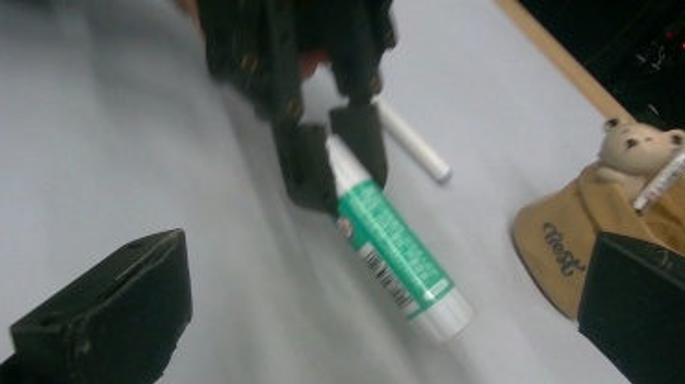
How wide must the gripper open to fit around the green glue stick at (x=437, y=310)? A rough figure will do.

2 centimeters

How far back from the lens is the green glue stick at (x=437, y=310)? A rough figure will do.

15 centimeters

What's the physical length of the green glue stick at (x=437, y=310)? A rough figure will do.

8 centimeters

